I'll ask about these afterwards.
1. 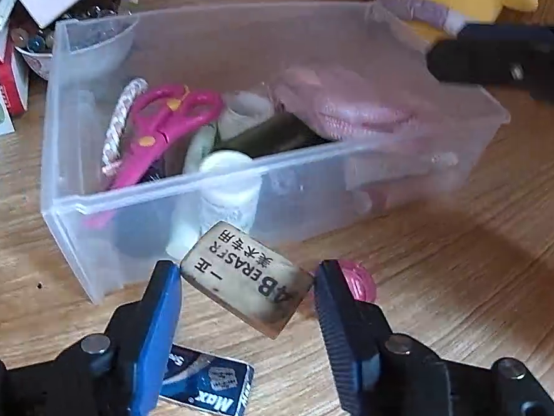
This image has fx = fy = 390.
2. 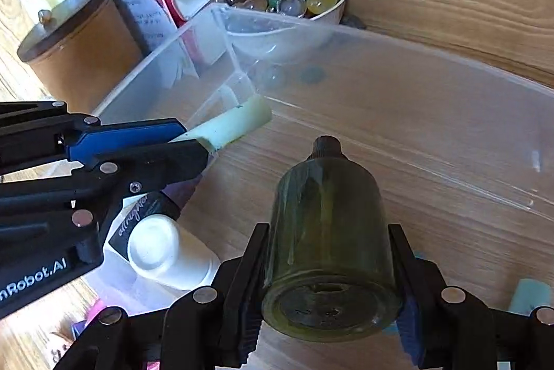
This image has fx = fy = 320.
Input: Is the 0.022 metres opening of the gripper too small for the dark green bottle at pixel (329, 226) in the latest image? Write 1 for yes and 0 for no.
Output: 1
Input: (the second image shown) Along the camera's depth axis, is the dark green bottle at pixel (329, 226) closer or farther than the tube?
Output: Closer
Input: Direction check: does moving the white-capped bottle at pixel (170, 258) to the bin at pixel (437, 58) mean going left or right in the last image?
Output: Right
